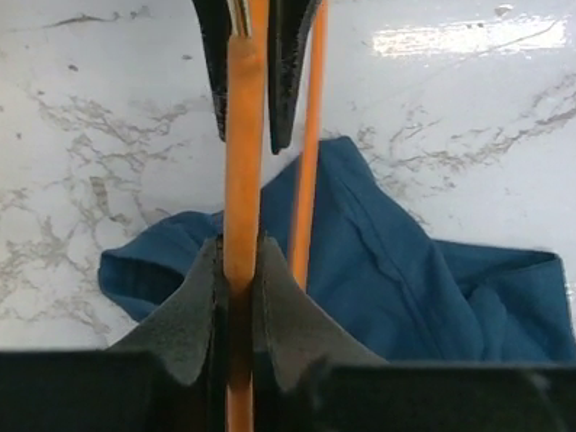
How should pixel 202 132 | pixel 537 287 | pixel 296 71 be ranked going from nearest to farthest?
pixel 296 71 < pixel 537 287 < pixel 202 132

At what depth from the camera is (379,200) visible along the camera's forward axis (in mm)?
318

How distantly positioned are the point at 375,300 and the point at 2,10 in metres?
0.309

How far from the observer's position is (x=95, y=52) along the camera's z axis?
36.1cm

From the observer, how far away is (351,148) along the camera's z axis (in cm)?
33.8

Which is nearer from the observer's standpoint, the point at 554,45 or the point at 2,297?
the point at 554,45

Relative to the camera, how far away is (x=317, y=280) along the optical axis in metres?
0.320

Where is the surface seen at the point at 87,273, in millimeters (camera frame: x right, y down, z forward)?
(-133, 38, 372)

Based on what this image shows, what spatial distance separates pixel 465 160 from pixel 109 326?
24.8cm

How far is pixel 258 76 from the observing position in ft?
0.338

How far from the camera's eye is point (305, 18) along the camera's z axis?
0.119m

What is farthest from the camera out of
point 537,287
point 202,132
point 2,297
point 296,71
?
point 2,297

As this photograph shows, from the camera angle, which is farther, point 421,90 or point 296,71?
point 421,90

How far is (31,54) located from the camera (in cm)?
36.6

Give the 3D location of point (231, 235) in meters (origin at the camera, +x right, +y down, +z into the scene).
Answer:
(-0.011, 0.004, 0.113)

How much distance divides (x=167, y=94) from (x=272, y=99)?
0.781ft

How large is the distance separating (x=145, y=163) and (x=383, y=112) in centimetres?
15.3

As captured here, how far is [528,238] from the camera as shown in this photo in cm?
34.1

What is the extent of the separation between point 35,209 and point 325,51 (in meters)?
0.218

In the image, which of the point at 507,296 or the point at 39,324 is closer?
the point at 507,296

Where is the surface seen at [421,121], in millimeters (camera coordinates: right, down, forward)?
(79, -57, 342)

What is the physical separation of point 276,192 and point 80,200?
5.21 inches

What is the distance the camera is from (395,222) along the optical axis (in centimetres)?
31.8
